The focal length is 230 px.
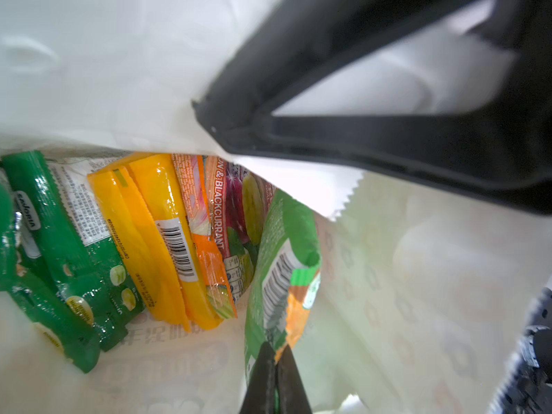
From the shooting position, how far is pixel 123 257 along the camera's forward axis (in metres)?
0.18

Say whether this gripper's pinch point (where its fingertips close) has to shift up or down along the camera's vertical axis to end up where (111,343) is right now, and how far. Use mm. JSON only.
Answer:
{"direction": "down", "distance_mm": 46}

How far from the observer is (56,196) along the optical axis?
6.04 inches

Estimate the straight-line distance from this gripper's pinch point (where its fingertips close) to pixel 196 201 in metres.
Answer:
0.11

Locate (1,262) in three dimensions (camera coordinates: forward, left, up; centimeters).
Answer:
(12.3, 15.1, -2.9)

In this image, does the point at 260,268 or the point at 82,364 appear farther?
the point at 82,364

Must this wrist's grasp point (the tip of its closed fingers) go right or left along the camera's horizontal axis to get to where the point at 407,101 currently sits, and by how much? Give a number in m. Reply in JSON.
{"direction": "right", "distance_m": 0.033}

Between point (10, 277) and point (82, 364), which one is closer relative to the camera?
point (10, 277)

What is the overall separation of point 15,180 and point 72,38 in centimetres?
15.5

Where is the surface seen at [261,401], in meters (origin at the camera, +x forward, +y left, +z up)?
(0.060, 0.004, -0.049)

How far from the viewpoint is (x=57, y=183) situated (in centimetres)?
15.8

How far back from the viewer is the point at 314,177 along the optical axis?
6.8 centimetres

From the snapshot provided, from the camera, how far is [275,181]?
0.07m

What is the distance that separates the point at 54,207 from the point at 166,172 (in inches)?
3.05

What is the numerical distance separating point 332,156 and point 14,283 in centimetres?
18.5

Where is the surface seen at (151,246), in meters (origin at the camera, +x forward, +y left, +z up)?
(0.172, 0.095, -0.029)

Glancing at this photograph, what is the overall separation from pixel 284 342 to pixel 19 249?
0.17m

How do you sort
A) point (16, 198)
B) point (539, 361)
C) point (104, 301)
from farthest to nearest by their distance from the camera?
point (539, 361) → point (104, 301) → point (16, 198)

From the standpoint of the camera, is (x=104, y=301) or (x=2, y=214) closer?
(x=2, y=214)

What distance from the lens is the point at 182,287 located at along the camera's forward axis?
0.18m

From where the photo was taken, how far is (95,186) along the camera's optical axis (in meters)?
0.16

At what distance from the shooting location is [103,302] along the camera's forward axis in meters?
0.17

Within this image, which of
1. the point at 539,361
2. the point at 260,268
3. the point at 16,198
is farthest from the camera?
the point at 539,361

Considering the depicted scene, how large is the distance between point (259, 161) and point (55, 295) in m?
0.18

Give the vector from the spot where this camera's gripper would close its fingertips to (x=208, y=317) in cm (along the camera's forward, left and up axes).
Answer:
(9.7, 5.4, -3.1)

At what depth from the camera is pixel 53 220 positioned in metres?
0.15

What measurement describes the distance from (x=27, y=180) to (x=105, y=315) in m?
0.10
